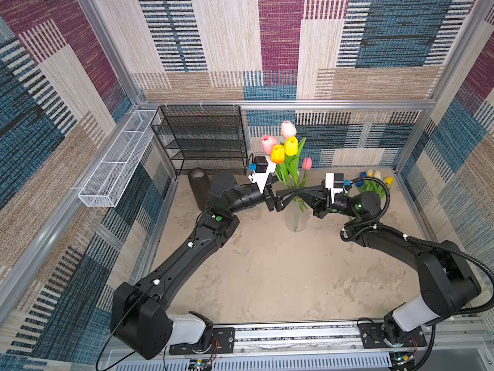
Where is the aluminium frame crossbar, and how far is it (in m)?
(426, 104), 0.992 m
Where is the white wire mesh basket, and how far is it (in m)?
(103, 186), 0.714 m
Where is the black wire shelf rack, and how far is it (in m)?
(210, 138), 1.130 m
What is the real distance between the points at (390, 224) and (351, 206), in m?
0.490
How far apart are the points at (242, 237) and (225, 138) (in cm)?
48.1
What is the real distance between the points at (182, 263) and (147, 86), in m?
0.775
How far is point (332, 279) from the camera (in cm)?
87.9
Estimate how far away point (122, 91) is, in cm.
88.3
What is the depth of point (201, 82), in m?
0.908
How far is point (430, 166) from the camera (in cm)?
103.3
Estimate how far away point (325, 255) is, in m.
0.937
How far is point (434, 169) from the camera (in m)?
1.008
